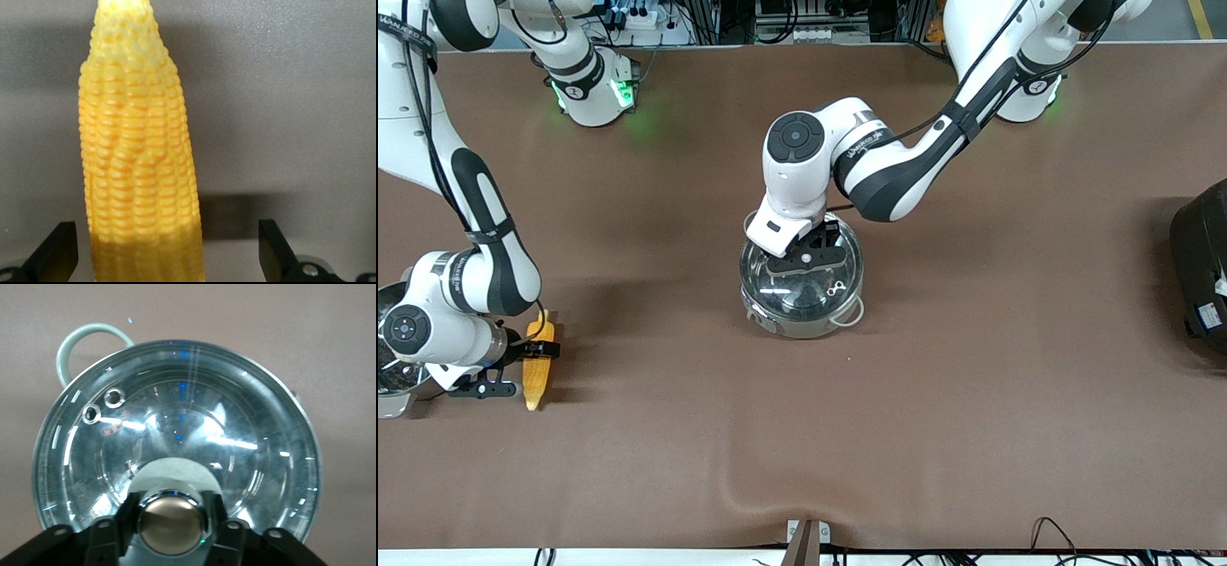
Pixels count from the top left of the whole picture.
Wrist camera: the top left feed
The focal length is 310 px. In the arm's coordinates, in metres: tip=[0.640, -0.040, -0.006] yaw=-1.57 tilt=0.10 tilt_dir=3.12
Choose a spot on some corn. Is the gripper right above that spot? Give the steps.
Corn: at (141, 166)
Spot straight below the gripper: (168, 225)
Error right in the image ≈ -0.006 m
Error up in the image ≈ 0.050 m
Image right, in the arm's axes = (cos(yaw), sin(yaw)) = (cos(-1.57), sin(-1.57)) = (0.001, -1.000)
Image up, in the arm's axes = (-sin(yaw), cos(yaw)) = (1.000, 0.001)
Move = error right × image right + error up × image up = -0.006 × (0.001, -1.000) + 0.050 × (1.000, 0.001) = (0.050, 0.006) m
Target = tip + move = (0.640, -0.040) + (0.050, 0.006) = (0.690, -0.034) m
Distance to move = √(0.050² + 0.006²) = 0.050 m
Lined up (within 0.02 m)? 0.050 ≥ 0.02, so no
